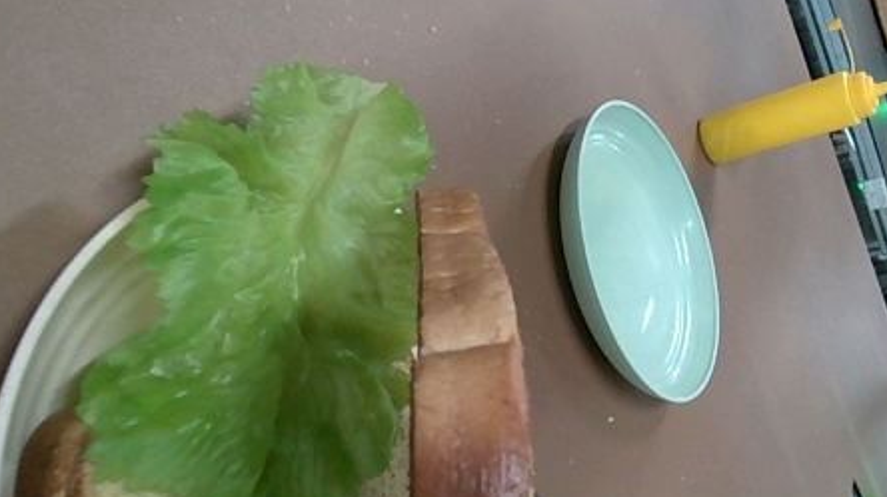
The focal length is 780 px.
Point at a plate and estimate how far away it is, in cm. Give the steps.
Pixel: (634, 236)
Endpoints: (601, 106), (675, 402)
Apparent size = √((675 - 601)² + (402 - 106)²) = 305 px
True size ≈ 19.2 cm
Distance from the camera = focal length × true size / apparent size = 780 × 19.2 / 305 = 49.1 cm
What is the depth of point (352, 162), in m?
0.26
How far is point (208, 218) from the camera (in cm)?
21.0
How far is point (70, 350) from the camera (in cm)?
19.6
